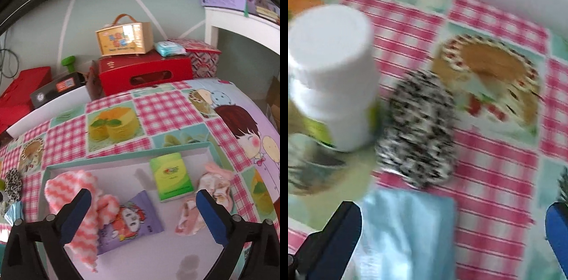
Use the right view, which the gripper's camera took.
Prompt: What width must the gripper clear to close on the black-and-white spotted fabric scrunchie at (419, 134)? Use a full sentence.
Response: The estimated width of the black-and-white spotted fabric scrunchie at (419, 134) is 5.2 centimeters.

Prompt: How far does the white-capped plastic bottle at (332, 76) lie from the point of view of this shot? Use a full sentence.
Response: Relative to the camera, the white-capped plastic bottle at (332, 76) sits at a depth of 12.2 centimeters.

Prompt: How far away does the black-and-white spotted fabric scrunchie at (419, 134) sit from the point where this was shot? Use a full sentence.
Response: The black-and-white spotted fabric scrunchie at (419, 134) sits 18.3 centimeters from the camera.

